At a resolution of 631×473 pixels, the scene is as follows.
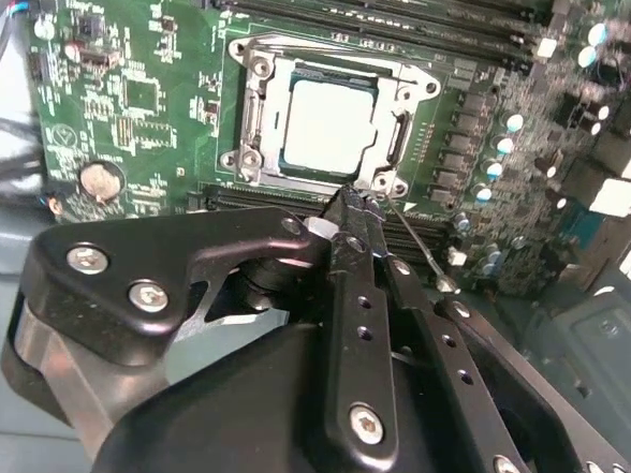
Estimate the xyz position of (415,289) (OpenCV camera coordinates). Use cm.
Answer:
(2.7, 1.4, 11.5)

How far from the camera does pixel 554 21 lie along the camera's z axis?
0.579 feet

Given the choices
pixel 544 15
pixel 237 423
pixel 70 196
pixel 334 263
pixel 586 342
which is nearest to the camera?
pixel 237 423

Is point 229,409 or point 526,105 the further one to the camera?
point 526,105

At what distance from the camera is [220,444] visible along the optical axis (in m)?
0.057

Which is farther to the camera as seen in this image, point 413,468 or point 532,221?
point 532,221

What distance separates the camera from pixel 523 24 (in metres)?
0.188

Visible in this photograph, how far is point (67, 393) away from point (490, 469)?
6.6 cm

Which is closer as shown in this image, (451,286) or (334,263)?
(334,263)

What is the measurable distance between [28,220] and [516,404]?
0.896ft

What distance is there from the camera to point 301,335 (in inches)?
3.30

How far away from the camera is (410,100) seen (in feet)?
0.675

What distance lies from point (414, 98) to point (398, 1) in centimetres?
4.3

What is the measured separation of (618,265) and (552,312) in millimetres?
41

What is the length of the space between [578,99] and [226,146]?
0.580 ft

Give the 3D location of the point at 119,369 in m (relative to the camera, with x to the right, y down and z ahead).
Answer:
(-0.031, 0.021, 0.067)

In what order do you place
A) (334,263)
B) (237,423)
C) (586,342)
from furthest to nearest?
(586,342)
(334,263)
(237,423)

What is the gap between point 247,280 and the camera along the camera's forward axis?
106 millimetres

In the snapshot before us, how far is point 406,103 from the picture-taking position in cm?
20.6

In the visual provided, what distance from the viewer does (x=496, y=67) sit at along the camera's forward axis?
0.666 feet

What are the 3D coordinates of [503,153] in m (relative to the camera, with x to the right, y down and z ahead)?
(0.101, -0.044, 0.226)

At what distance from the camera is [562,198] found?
0.229m

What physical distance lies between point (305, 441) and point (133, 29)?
19.9cm
